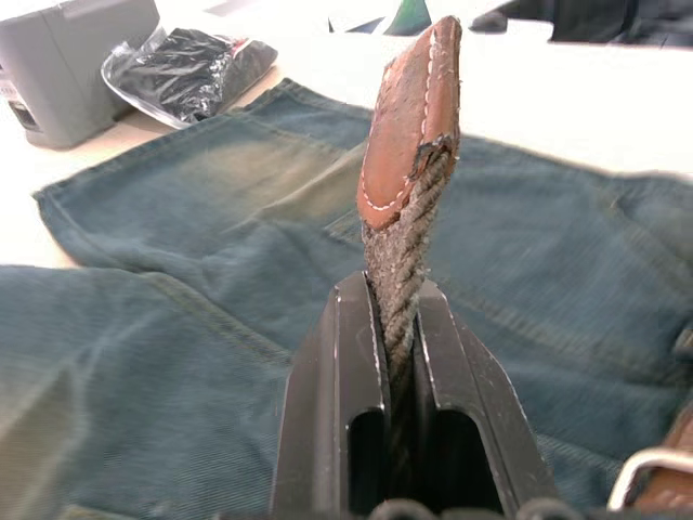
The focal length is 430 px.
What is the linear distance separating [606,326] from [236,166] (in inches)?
11.47

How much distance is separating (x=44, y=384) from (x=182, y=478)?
9.9cm

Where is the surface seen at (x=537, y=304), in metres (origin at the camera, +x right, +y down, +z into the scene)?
(0.098, 0.024, 0.220)

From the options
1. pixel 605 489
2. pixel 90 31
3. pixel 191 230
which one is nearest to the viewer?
pixel 605 489

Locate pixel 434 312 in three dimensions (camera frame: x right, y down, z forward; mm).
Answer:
(14, 9, 71)

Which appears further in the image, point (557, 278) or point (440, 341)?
point (557, 278)

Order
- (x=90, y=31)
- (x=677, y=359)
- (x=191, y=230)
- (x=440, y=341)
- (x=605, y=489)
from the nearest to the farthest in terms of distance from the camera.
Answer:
(x=440, y=341) → (x=605, y=489) → (x=677, y=359) → (x=191, y=230) → (x=90, y=31)

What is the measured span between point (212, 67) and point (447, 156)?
454 millimetres

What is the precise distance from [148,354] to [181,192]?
0.165 meters

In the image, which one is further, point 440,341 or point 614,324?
point 614,324

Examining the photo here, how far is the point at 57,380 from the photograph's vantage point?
0.718 feet

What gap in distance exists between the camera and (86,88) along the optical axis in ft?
1.370

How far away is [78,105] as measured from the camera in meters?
0.415

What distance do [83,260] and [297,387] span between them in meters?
0.292

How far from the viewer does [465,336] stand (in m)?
0.069

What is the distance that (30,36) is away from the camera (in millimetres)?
372

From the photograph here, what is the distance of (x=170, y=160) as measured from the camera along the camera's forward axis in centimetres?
37.4

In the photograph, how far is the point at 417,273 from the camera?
0.219 feet

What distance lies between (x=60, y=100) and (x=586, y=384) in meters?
0.477

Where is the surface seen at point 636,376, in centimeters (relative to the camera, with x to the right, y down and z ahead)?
(12.1, 5.0, 17.9)

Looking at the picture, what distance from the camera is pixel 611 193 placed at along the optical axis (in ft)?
0.896

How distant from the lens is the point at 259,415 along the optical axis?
0.191m

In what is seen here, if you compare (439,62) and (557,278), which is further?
(557,278)
